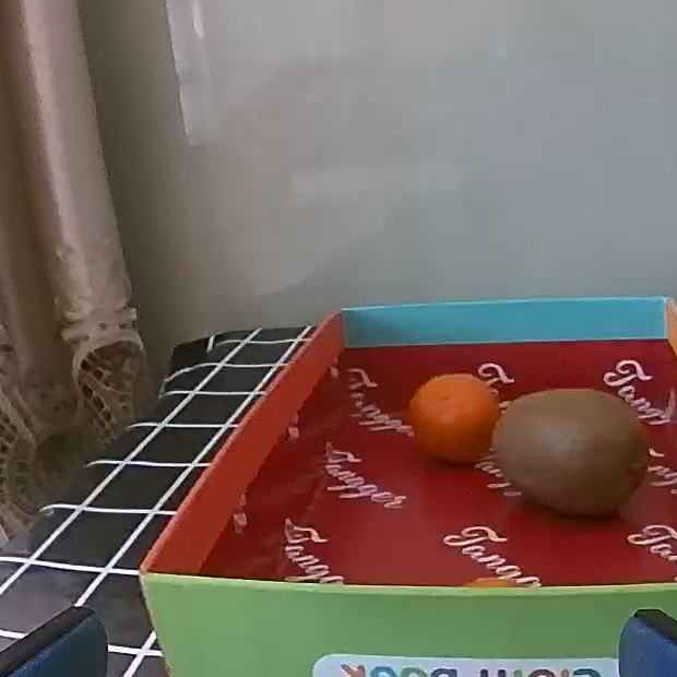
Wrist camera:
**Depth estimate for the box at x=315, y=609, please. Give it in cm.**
19 cm

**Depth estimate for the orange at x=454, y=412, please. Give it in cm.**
35 cm

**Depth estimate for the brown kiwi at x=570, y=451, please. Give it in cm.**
29 cm

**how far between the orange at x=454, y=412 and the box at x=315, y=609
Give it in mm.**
175 mm

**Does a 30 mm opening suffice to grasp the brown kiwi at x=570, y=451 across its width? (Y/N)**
N

